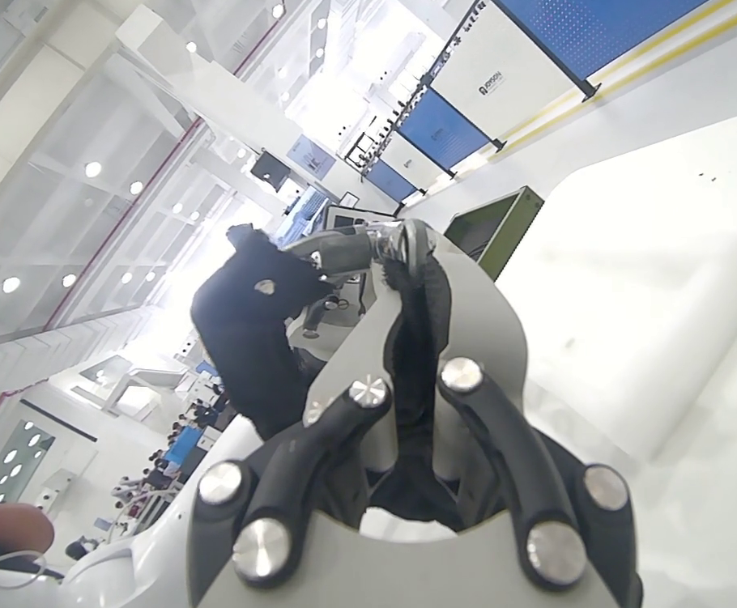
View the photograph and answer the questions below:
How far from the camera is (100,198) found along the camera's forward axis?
5.756 m

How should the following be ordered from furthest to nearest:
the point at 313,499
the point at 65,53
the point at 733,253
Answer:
the point at 65,53 > the point at 733,253 > the point at 313,499

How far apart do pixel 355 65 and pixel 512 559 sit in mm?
7354

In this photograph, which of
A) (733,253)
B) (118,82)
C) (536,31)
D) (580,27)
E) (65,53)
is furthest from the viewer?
(118,82)

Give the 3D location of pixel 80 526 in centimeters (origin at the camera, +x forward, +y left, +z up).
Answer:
(607.9, 431.4, -333.7)

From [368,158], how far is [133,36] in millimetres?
3188

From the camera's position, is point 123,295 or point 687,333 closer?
point 687,333

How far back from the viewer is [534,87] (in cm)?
303.9

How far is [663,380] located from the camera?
228 mm

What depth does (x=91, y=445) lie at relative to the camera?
6367 millimetres

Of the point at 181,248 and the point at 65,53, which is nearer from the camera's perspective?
the point at 65,53

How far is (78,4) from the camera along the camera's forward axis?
384.9cm

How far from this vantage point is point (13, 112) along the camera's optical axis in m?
3.957

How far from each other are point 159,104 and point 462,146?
13.928 feet

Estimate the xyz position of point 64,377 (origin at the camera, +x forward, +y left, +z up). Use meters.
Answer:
(6.504, 4.808, -1.167)

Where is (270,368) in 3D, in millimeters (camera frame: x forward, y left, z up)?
(170, 41, -27)

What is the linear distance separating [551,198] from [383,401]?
1.947 ft

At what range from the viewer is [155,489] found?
5.005 meters

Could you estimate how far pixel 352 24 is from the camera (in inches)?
236.75

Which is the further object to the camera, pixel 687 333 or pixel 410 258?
pixel 687 333

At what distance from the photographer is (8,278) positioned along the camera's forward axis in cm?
517.0

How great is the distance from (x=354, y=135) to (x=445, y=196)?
250.1cm

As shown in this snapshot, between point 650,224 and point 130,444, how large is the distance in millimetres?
7663
